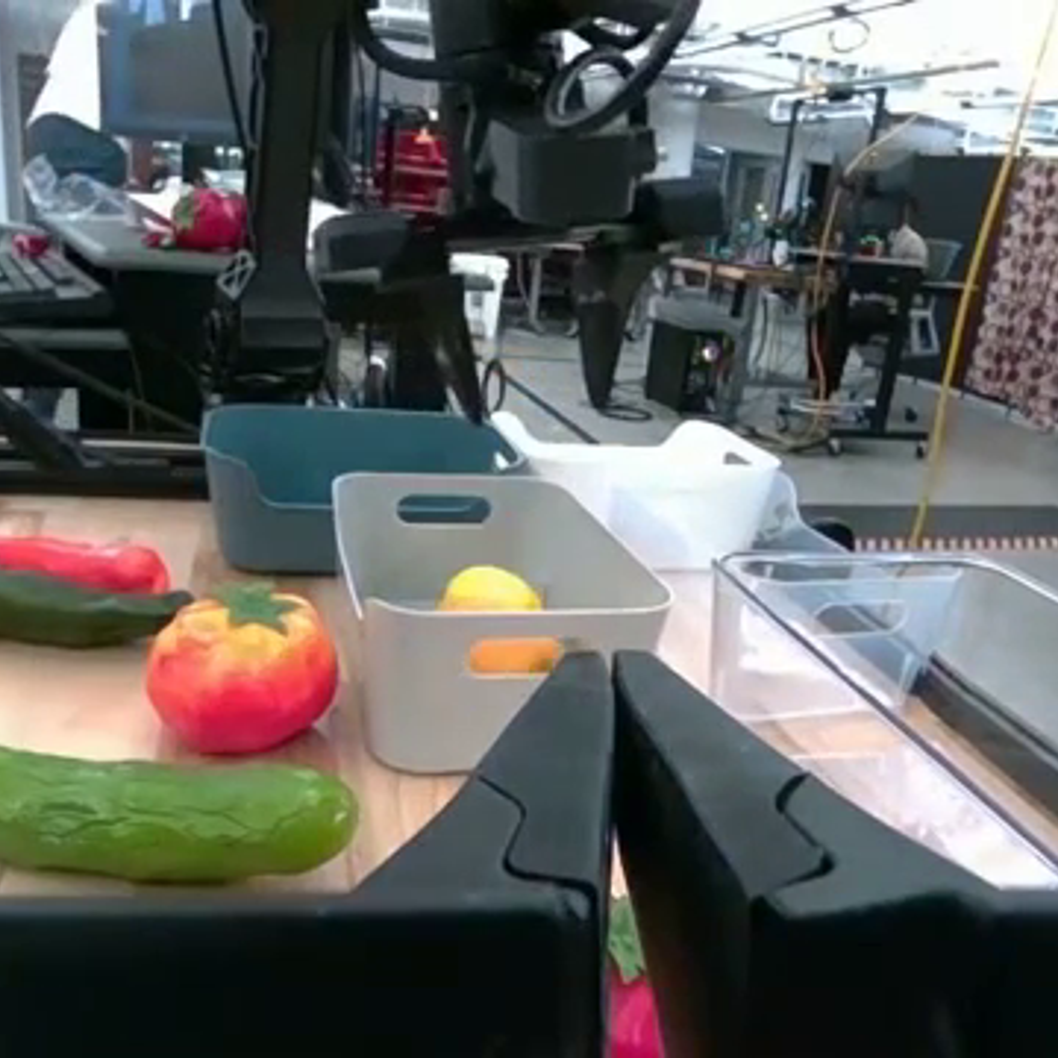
breadth of the toy tomato at (242, 665)	7.4 centimetres
